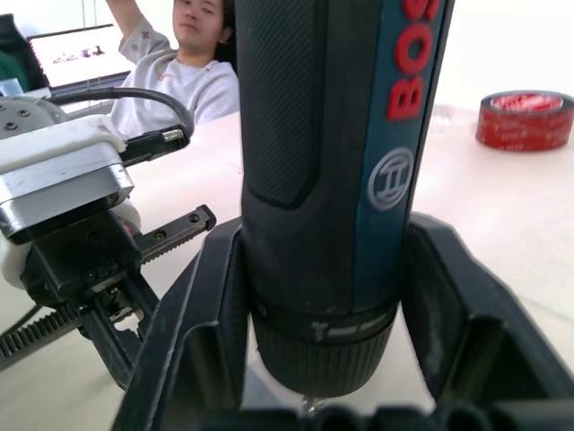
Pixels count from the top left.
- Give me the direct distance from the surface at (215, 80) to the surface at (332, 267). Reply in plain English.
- 1.03 meters
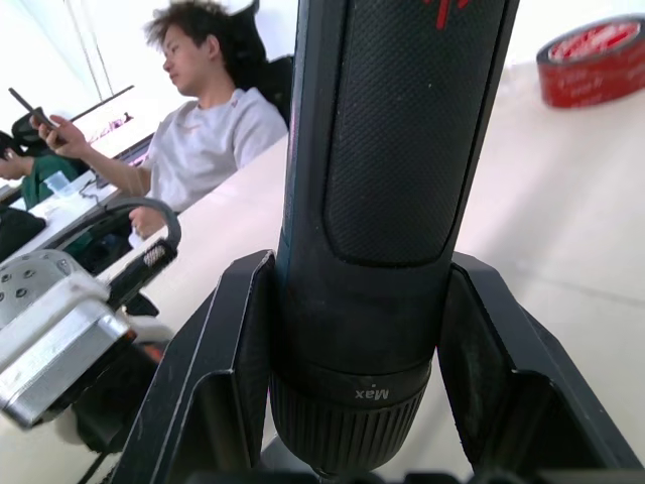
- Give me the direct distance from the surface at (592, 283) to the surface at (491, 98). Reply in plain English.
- 0.22 meters
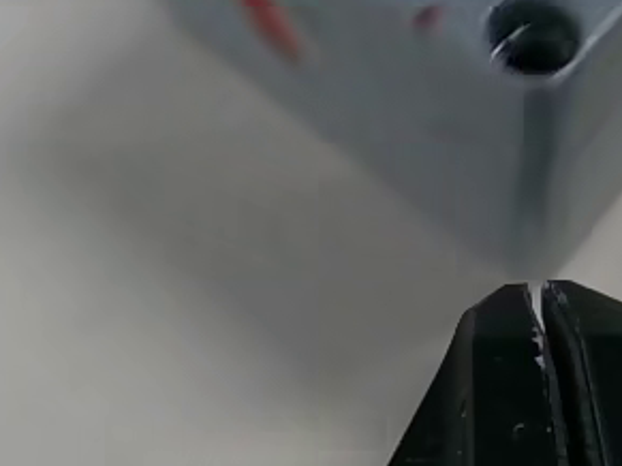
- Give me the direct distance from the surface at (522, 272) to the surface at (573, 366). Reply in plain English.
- 0.03 meters
